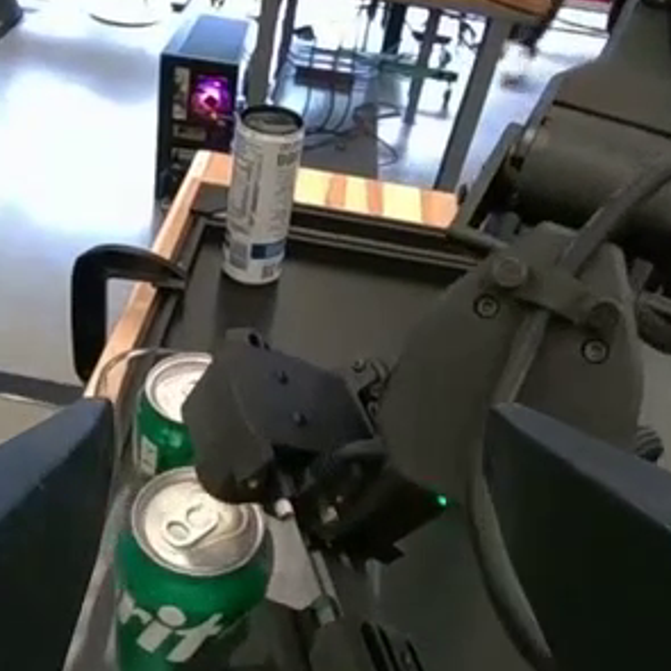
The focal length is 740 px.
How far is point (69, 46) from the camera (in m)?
3.289
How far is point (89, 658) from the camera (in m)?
0.400
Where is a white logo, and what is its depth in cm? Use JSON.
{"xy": [164, 628], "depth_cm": 28.3}
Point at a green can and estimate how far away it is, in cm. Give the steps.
Location: (194, 553)
Opposite edges: (119, 590), (264, 590)
Apparent size = 264 - 119 = 145 px
Actual size ~ 5.7 cm
Distance = focal length * actual size / apparent size = 740 * 5.7 / 145 = 29.1 cm
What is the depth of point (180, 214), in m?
0.742
